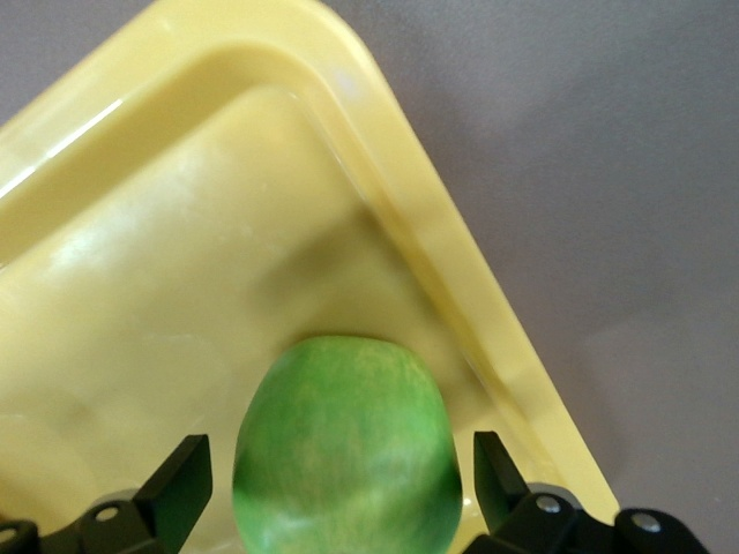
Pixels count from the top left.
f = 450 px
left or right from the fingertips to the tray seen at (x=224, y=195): Left.
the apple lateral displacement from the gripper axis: 0.3 centimetres right.
